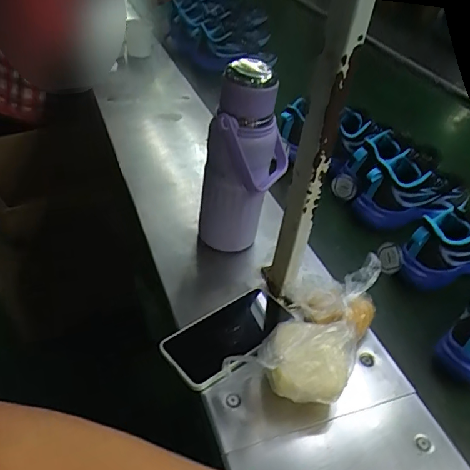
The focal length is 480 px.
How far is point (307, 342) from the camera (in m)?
0.538
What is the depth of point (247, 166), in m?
0.609
